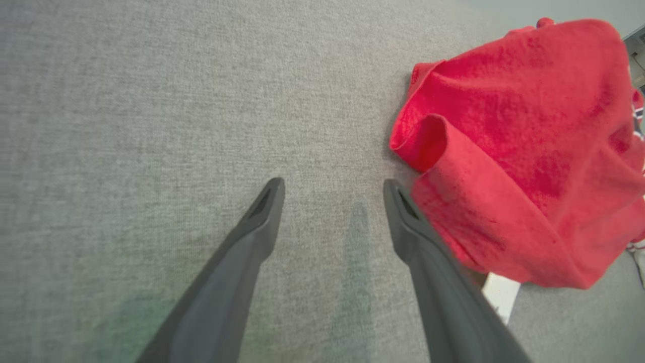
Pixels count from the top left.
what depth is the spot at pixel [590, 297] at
Around 16.8 cm
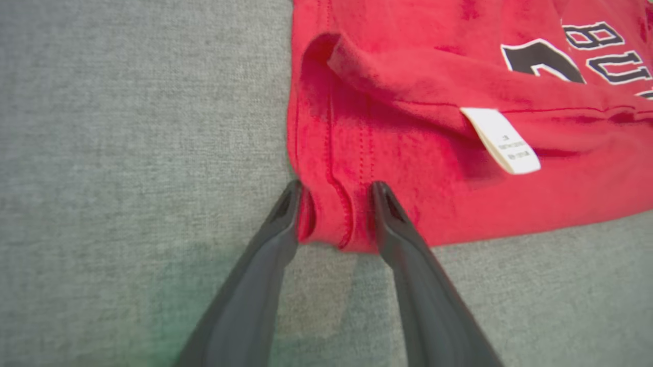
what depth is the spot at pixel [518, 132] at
Around 11.9 cm
